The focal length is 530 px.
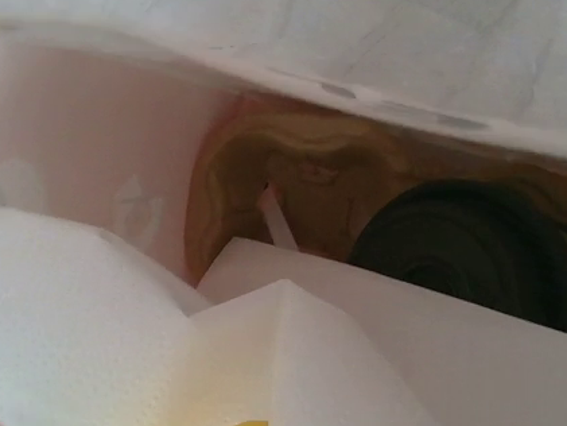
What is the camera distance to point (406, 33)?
0.968 ft

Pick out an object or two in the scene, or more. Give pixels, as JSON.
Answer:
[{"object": "white paper napkin", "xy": [112, 344]}, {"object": "black-lidded takeout coffee", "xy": [470, 256]}]

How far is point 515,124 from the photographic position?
0.28 metres

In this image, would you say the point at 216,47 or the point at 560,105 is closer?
the point at 560,105

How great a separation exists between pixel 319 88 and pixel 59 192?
0.20 meters

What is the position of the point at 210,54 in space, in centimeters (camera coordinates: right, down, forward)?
(-4.6, -10.0, 34.1)

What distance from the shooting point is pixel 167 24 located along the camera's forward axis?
0.35 metres

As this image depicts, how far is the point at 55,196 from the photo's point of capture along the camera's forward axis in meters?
0.38

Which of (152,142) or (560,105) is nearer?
(560,105)

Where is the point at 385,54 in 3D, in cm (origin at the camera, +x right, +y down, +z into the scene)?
(5.6, -8.7, 30.0)

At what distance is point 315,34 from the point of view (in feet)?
1.03

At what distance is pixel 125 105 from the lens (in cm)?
36.9

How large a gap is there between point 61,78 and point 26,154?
0.06 metres

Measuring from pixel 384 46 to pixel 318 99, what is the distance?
0.05 m

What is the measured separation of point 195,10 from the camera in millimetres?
342

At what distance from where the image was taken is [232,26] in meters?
0.33

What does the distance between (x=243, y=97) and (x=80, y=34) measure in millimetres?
138
